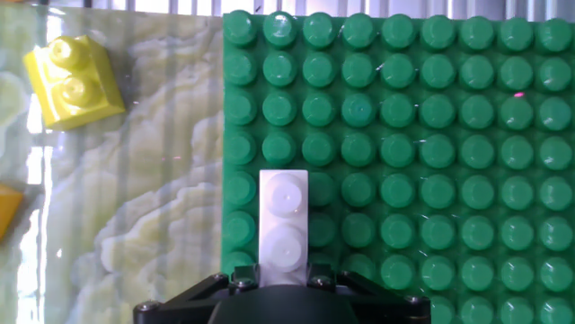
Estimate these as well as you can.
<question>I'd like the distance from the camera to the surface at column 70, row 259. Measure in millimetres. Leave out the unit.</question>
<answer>376</answer>
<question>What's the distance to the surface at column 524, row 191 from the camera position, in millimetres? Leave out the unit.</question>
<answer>324</answer>
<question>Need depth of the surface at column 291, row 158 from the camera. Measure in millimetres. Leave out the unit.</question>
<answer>319</answer>
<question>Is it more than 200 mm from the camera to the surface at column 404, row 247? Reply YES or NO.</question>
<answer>YES</answer>
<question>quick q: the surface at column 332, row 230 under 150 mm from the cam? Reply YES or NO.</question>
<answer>NO</answer>
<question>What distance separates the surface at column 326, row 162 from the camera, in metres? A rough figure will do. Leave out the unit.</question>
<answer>0.32</answer>
